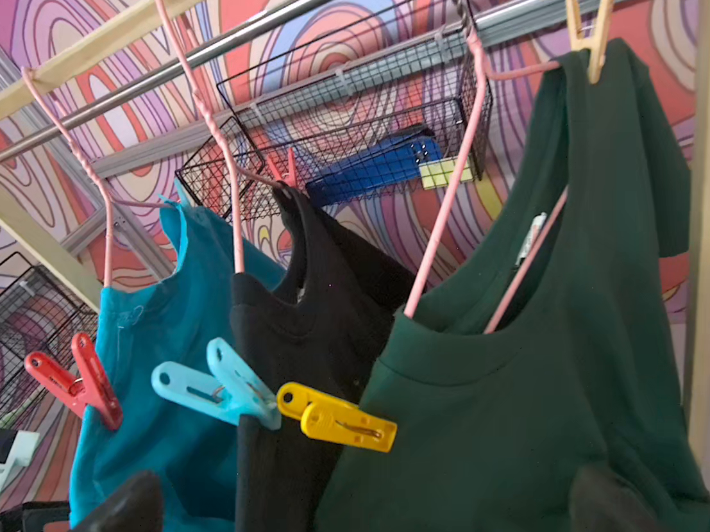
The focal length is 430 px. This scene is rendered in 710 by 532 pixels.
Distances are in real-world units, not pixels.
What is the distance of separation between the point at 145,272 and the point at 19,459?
1.826 feet

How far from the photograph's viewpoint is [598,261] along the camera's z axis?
30.7cm

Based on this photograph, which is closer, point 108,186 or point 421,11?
point 421,11

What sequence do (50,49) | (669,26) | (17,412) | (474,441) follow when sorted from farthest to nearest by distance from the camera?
1. (50,49)
2. (17,412)
3. (669,26)
4. (474,441)

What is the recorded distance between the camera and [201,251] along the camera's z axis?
1.332ft

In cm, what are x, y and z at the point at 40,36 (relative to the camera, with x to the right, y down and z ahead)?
(-51.6, -35.4, 71.0)

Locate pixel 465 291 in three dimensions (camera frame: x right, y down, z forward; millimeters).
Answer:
(62, 13, 240)

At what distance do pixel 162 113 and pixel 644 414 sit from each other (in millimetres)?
776

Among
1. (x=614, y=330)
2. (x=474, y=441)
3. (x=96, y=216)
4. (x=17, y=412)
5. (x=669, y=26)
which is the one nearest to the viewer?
(x=474, y=441)

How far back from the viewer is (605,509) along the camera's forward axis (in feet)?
0.259

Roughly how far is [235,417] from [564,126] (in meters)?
0.248

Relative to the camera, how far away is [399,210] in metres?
0.711

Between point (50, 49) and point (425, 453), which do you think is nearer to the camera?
point (425, 453)

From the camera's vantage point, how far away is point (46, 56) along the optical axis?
735 mm

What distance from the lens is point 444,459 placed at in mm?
239

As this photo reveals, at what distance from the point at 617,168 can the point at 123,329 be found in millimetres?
361

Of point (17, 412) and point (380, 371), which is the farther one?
point (17, 412)

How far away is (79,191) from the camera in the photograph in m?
0.867

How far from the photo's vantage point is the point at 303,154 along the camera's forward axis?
0.685 m

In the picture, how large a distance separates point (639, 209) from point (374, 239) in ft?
1.584

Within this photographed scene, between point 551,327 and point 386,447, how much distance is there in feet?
0.492

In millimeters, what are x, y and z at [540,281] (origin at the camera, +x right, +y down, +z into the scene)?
(118, 9, 270)

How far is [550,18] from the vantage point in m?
0.425
